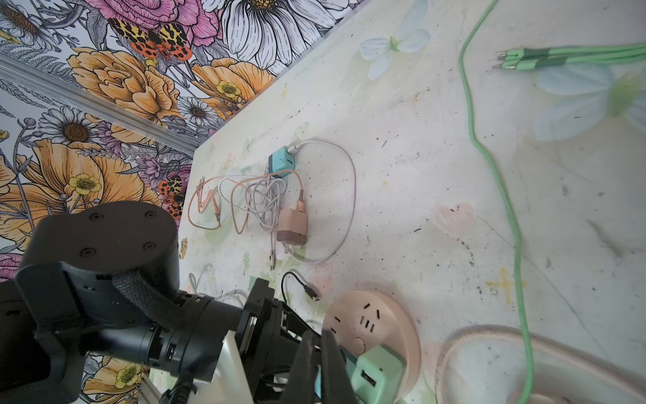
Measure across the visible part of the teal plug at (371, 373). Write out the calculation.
Actual size ≈ 3.7 cm
Edges: (355, 367), (399, 383)
Size in pixels = √((399 − 355)² + (383 − 367)²) = 47 px
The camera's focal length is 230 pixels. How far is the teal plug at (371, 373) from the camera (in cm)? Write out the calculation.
Distance = focal length × actual size / size in pixels = 230 × 3.7 / 47 = 18.1 cm
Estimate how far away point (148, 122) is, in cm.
78.0
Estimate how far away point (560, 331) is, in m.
0.161
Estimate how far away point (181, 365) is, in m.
0.173
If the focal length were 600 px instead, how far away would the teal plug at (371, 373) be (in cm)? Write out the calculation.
Distance = focal length × actual size / size in pixels = 600 × 3.7 / 47 = 47.2 cm
